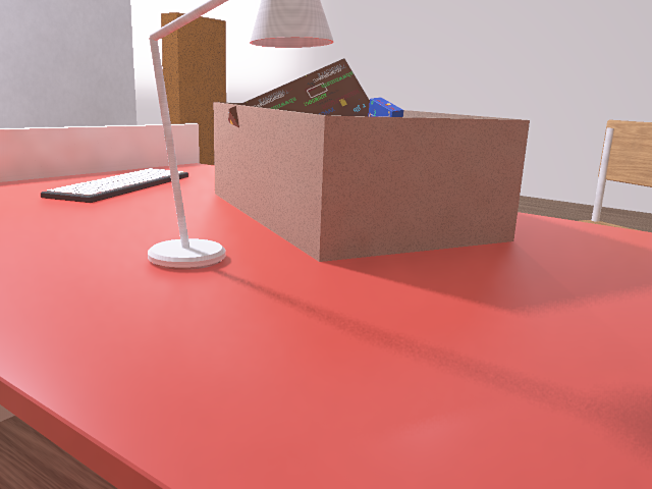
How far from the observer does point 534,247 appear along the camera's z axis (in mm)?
1000

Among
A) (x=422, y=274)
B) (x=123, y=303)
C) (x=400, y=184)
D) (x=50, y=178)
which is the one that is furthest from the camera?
(x=50, y=178)

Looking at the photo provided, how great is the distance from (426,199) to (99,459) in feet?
2.14

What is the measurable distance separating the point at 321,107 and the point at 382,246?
0.43 metres

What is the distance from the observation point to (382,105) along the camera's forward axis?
113.1 cm

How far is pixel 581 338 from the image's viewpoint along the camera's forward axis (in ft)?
2.03

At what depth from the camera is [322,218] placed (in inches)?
33.18

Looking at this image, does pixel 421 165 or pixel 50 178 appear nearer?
pixel 421 165

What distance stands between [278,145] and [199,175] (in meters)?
0.74

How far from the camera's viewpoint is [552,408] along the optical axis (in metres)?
0.48

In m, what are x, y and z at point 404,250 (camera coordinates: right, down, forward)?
(0.131, 0.009, 0.927)

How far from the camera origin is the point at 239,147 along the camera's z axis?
1.17 metres

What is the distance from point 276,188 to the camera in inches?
39.23

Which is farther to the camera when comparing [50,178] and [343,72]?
[50,178]

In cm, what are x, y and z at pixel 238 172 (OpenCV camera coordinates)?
(-18.6, -15.3, 118.7)

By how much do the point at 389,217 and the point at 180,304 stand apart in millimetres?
376

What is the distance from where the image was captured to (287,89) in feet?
3.93
